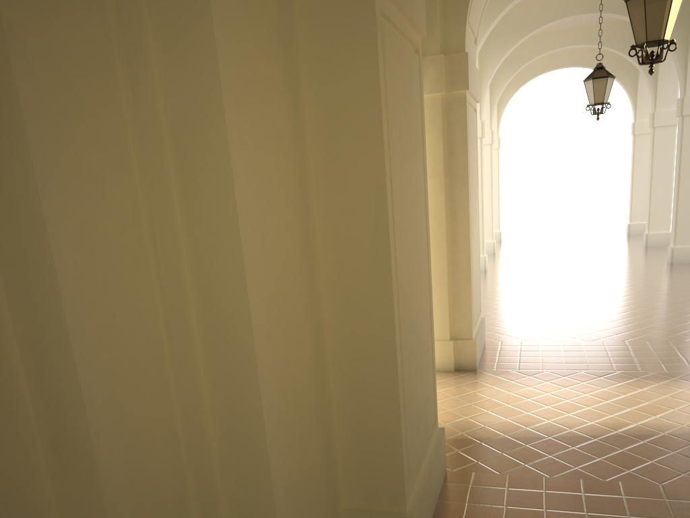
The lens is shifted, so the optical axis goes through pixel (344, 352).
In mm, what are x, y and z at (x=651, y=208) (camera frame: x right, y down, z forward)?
(9508, -4502, 18319)

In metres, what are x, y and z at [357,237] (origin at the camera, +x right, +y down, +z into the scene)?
(0.07, -0.69, 3.53)

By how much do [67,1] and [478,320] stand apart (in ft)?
24.1

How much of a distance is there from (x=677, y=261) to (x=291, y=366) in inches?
588

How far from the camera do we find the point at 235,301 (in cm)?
276

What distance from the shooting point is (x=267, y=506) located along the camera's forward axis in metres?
3.04

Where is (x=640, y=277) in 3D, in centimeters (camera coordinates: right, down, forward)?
(687, -176, 1373)

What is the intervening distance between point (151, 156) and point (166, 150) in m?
0.13

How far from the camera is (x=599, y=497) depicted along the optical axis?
4.72 meters

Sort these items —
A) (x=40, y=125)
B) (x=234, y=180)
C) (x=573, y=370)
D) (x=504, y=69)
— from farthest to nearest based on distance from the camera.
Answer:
(x=504, y=69)
(x=573, y=370)
(x=234, y=180)
(x=40, y=125)

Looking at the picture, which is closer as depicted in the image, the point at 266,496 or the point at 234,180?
the point at 234,180

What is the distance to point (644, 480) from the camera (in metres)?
4.92

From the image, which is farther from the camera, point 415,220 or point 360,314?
point 415,220

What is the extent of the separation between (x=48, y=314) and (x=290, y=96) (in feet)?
5.96

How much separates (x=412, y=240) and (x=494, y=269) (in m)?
13.3

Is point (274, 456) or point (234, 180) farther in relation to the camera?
point (274, 456)

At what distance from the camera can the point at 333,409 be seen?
390 centimetres

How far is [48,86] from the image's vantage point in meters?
2.04

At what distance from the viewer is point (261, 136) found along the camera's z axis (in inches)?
113

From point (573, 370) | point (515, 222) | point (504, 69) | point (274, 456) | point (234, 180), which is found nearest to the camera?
point (234, 180)

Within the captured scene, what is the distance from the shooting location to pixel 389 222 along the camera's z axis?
11.3ft

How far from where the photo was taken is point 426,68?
717 centimetres

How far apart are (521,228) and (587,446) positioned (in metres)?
24.7
